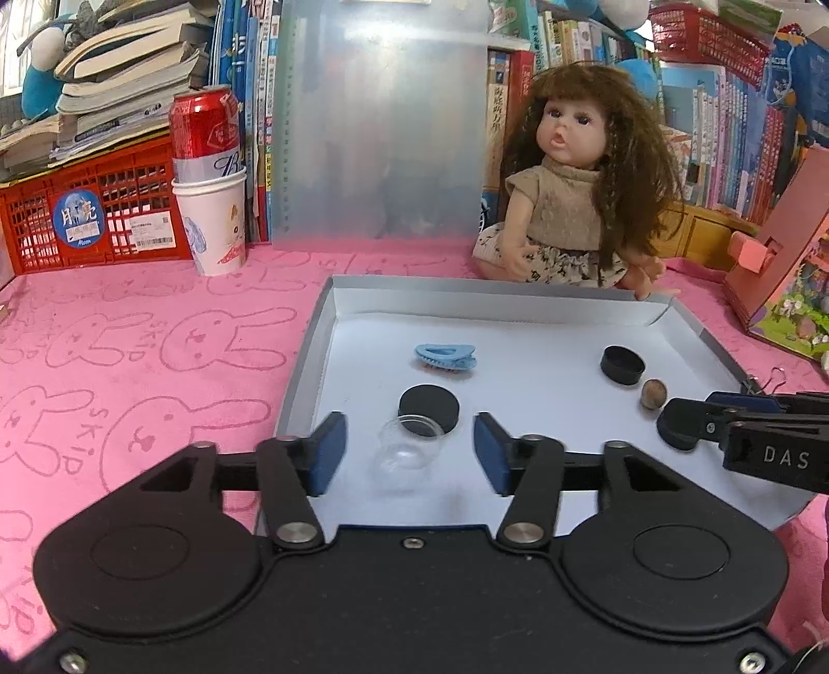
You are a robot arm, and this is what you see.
**If the picture were mirrored vertically, on which side of the black lid would the black cup show up, right or left?**
right

**On the horizontal interval spanning the centers of the blue clip and the nut at (653, 394), which end, right or left, is the nut at (653, 394) at?**
right

**In a horizontally flipped copy of this photo, is the blue clip to the left or right of the nut at (653, 394)?**
right

